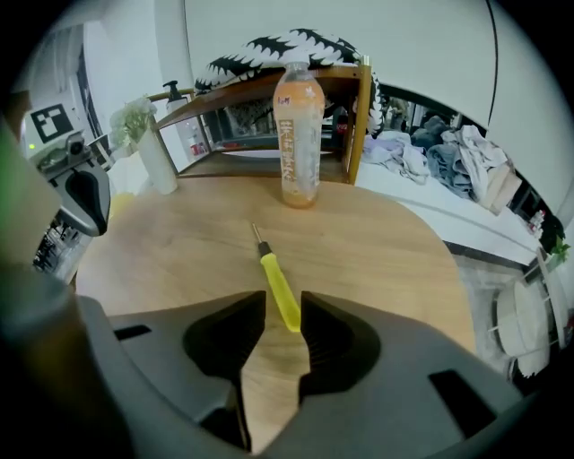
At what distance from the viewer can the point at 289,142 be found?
0.506 feet

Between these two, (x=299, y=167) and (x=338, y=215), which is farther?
(x=338, y=215)

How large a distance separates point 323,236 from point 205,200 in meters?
0.263

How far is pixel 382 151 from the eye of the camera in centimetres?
48.4

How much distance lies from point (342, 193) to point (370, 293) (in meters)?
0.193

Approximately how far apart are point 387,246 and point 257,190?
0.847 ft

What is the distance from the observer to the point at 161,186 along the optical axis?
0.321 metres

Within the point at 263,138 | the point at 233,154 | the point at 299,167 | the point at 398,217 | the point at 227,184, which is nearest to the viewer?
the point at 299,167

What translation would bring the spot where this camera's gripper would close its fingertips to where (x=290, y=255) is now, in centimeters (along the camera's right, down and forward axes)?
(1.4, -1.7, 6.0)

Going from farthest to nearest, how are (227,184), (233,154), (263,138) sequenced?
1. (263,138)
2. (233,154)
3. (227,184)

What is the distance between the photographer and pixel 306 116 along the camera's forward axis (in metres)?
0.128

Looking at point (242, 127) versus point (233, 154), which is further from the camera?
point (233, 154)

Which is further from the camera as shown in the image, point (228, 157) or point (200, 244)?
point (228, 157)

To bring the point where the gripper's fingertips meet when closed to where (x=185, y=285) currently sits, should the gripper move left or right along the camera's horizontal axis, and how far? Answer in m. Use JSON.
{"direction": "left", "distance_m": 0.121}

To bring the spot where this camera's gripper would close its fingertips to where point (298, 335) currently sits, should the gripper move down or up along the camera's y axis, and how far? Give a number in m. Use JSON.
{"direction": "down", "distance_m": 0.046}

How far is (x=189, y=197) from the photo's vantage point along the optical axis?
0.994 feet

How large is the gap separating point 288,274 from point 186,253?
0.158 metres

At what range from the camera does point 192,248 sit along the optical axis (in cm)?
18.6

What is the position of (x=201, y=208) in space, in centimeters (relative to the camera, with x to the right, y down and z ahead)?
(-17.7, -4.0, 26.0)

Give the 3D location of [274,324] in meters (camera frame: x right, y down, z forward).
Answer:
(-0.009, 0.093, 0.113)

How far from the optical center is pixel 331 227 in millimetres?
194

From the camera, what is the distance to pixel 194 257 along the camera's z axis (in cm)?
17.4

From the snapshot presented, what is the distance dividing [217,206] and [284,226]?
0.500ft

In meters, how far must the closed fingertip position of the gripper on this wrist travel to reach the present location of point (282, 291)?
0.023

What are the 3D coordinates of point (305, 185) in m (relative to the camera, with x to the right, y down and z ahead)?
(0.030, -0.062, 0.193)

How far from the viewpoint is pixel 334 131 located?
0.502m

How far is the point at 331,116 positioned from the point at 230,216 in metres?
0.601
